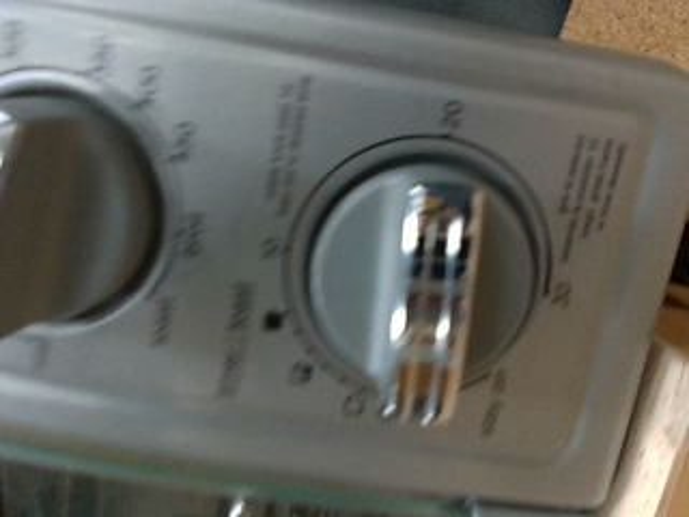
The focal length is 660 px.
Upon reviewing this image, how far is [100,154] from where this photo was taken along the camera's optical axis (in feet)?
0.320

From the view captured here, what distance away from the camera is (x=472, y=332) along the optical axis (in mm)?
104

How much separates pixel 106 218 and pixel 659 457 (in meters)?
0.100

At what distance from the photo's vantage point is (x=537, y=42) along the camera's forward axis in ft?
0.340

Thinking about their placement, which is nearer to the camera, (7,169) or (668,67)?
(7,169)

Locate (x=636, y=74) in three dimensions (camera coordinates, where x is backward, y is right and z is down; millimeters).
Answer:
(-104, 44, -29)

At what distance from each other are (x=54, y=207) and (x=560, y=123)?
7.7 centimetres

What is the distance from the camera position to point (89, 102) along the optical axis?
10.2 cm

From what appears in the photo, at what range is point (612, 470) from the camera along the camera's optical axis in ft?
0.386

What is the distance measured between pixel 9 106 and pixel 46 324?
3.7cm

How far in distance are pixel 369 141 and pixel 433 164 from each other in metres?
0.011

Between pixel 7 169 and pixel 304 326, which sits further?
pixel 304 326

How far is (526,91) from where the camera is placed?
10.3cm

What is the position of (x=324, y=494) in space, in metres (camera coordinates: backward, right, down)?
(-0.119, -0.006, 0.043)

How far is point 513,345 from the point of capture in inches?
4.34

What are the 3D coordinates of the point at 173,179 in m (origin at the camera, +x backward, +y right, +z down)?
(-0.104, -0.029, -0.012)

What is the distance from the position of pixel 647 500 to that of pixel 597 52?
0.077 meters

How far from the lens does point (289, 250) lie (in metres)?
0.107

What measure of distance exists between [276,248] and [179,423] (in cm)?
3.5

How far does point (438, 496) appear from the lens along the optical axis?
118 millimetres
